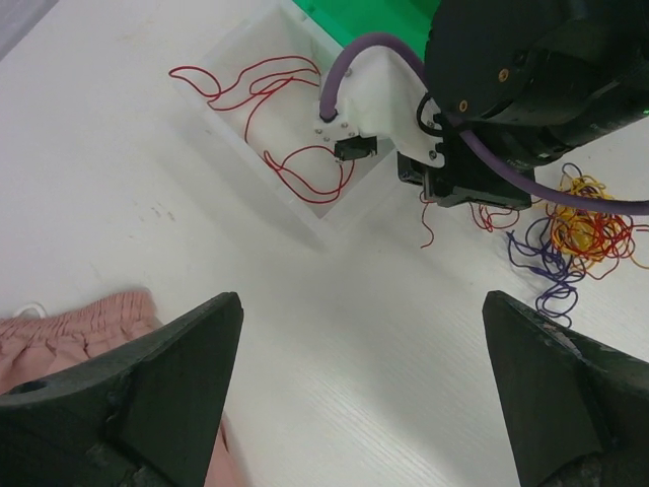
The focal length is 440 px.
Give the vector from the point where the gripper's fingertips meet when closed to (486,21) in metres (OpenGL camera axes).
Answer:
(0.047, 0.101, -0.007)

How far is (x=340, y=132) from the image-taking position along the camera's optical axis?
0.234m

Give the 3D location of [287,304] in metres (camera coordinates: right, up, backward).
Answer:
(-0.033, -0.056, -0.406)

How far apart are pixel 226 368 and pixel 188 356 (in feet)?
0.100

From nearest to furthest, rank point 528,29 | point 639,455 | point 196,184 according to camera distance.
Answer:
point 639,455, point 528,29, point 196,184

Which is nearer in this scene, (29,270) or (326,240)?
(326,240)

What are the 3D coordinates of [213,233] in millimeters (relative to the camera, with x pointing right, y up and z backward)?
(-104, 9, -426)

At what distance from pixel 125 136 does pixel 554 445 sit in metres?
0.465

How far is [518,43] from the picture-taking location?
146 mm

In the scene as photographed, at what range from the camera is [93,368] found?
8.9cm

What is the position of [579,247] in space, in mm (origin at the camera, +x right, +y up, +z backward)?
(217, -3, -352)

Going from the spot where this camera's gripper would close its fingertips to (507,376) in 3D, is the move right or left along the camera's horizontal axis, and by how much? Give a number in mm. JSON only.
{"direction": "right", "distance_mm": 39}

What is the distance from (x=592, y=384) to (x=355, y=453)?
0.343m

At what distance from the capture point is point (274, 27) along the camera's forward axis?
1.252ft

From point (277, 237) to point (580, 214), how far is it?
26.8 cm

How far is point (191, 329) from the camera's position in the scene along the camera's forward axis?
0.363ft

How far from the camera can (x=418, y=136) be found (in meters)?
0.243

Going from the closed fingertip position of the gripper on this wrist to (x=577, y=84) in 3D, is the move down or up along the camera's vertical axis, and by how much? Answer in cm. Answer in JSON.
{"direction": "up", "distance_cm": 8.2}

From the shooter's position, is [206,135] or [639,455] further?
[206,135]

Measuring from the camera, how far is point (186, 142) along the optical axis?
1.457 ft

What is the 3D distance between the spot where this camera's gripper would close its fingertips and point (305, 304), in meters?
0.259

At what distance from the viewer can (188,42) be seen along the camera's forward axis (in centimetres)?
46.1

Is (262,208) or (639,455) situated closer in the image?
(639,455)

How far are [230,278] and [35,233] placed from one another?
20.0 centimetres

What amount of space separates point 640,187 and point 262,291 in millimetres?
362

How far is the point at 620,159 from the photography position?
38.0 centimetres

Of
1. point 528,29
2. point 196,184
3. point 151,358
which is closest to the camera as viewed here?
point 151,358
